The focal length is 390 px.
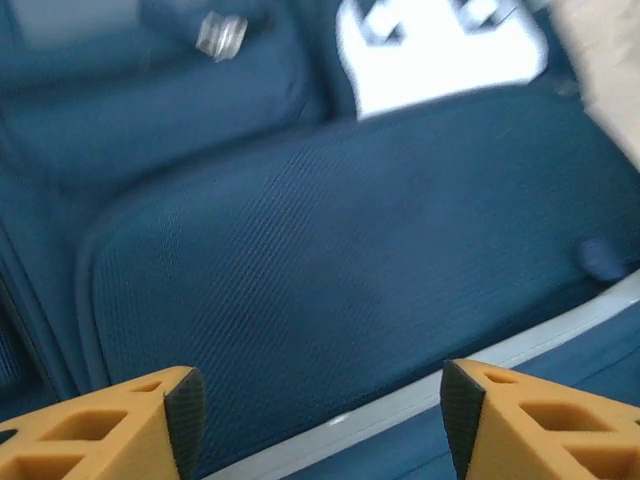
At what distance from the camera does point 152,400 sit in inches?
2.88

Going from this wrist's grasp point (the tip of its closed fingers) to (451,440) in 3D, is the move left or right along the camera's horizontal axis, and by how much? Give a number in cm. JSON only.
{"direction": "right", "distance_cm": 3.0}

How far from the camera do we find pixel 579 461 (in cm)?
5.9

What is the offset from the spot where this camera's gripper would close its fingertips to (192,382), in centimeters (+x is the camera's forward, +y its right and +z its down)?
(-0.6, -2.9, -0.2)

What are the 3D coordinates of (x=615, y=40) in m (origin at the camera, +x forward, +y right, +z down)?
(0.373, 0.289, -0.190)

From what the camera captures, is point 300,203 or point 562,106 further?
point 562,106

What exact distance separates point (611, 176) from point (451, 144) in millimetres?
93

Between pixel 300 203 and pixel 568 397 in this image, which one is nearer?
pixel 568 397

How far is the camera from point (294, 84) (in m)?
0.160

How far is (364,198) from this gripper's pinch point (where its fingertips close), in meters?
0.078

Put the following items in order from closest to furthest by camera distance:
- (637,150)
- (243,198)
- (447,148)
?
(243,198)
(447,148)
(637,150)

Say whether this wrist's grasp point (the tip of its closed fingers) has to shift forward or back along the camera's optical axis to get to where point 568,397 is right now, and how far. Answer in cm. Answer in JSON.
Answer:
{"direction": "back", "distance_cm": 2.3}

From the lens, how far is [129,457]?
60 millimetres

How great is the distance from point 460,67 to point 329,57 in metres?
0.071

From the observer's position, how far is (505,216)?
0.168m

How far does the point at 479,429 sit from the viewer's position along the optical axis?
0.073 metres

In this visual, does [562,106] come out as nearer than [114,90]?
No

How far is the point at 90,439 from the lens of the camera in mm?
74

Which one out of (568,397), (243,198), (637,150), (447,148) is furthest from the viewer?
(637,150)

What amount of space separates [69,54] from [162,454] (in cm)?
15.0

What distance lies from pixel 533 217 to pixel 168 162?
156 millimetres

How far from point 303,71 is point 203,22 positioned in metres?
0.046

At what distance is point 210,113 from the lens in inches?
5.94

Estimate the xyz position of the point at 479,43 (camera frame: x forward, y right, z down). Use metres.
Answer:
(0.200, 0.085, -0.100)

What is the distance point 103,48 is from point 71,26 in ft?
0.051

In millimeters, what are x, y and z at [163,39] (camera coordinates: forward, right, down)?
(156, -62, -80)

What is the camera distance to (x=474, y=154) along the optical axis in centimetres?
17.1
